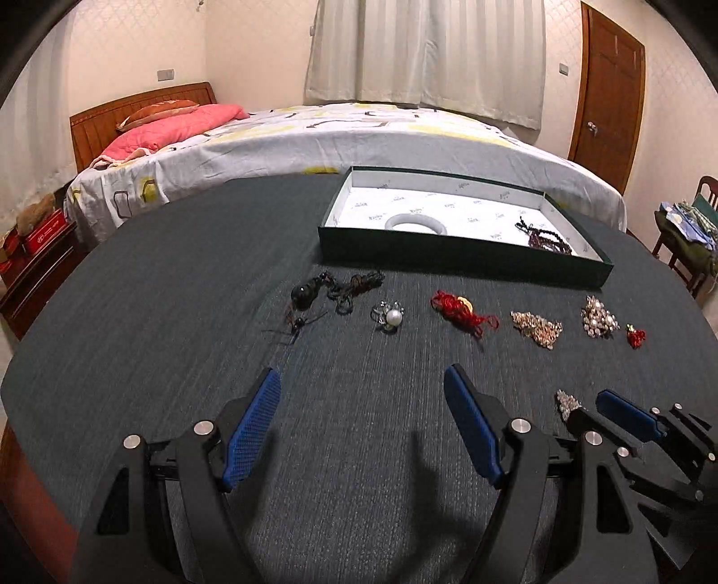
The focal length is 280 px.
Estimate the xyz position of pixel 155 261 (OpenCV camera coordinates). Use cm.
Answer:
(-25.8, -4.9, 26.9)

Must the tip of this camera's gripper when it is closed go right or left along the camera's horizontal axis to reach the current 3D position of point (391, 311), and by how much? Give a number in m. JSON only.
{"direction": "right", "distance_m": 0.020}

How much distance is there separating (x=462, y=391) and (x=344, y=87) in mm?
2017

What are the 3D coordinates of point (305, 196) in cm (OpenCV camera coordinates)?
(-8.9, -16.1, 40.2)

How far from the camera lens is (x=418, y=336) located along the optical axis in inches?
7.52

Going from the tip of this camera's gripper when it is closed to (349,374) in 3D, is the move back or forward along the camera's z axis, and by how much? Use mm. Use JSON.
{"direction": "forward", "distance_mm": 38}

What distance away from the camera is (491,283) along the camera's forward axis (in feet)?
0.774

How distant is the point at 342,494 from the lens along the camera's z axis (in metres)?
0.113

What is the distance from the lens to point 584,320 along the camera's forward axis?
0.643ft

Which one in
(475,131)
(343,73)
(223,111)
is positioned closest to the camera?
(475,131)

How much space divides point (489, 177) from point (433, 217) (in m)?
0.336

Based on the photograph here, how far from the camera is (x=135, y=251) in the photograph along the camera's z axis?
0.957ft

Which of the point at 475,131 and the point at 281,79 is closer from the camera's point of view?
the point at 475,131

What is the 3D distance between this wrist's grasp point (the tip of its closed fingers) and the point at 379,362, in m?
0.046

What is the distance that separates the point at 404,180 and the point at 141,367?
406mm

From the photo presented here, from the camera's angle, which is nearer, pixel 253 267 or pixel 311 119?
pixel 253 267

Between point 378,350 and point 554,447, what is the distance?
132 millimetres

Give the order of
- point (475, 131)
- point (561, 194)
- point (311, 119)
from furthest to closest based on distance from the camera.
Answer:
point (311, 119), point (475, 131), point (561, 194)

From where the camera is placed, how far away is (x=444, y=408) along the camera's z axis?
0.150 meters

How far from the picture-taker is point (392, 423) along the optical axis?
143mm

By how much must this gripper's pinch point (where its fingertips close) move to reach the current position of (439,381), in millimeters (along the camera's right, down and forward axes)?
(49, 16, 34)

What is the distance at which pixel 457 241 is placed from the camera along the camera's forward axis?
226mm

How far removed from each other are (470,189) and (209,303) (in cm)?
38.9

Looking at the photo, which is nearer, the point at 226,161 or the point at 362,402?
the point at 362,402

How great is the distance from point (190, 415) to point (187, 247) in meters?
0.232

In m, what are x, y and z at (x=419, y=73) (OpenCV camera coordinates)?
(0.372, -1.482, 1.317)

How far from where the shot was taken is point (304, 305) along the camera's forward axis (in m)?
0.211
